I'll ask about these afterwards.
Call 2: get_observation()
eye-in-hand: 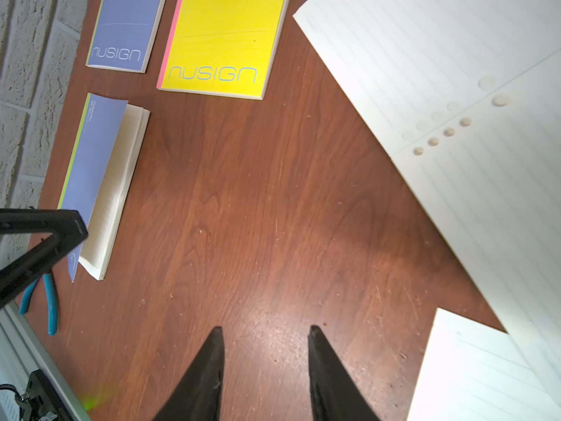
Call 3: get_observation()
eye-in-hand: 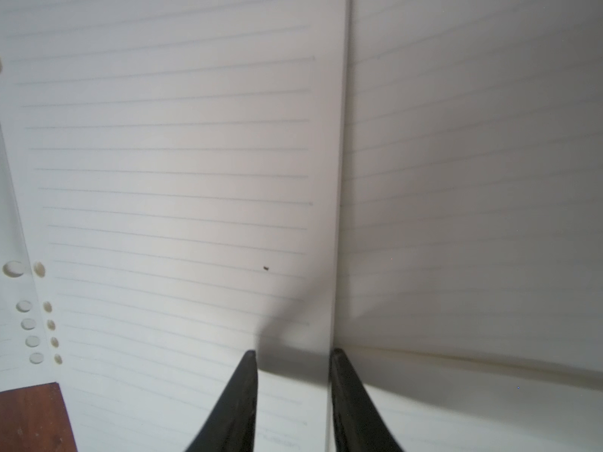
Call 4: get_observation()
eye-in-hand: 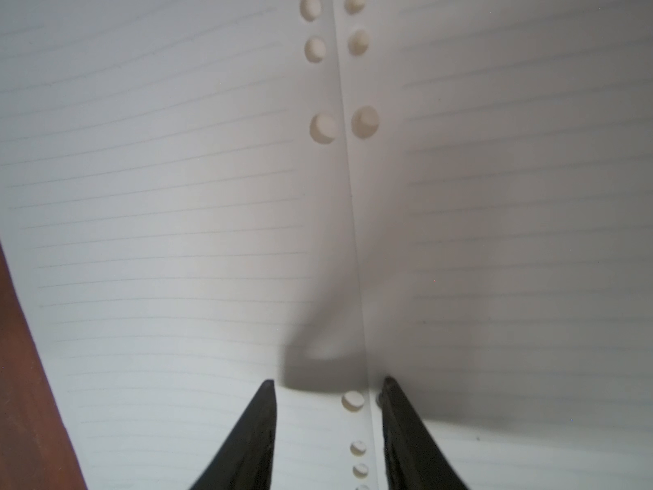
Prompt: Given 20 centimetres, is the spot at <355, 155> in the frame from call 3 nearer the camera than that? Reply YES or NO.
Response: YES

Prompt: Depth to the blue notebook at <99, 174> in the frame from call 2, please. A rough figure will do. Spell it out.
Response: twenty-nine centimetres

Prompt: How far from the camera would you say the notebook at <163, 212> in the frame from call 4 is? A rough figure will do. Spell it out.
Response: ten centimetres

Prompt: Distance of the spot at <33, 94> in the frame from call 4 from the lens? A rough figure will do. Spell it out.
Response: ten centimetres

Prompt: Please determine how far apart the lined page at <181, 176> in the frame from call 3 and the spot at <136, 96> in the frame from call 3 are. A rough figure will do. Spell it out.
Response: three centimetres

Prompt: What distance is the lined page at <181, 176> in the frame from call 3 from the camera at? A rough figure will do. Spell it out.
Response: nine centimetres

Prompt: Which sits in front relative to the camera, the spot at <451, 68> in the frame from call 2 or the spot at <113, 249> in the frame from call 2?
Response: the spot at <451, 68> in the frame from call 2

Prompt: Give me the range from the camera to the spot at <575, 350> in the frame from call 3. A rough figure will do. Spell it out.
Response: eight centimetres

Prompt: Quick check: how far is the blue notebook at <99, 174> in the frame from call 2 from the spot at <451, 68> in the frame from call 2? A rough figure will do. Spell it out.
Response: thirty-seven centimetres

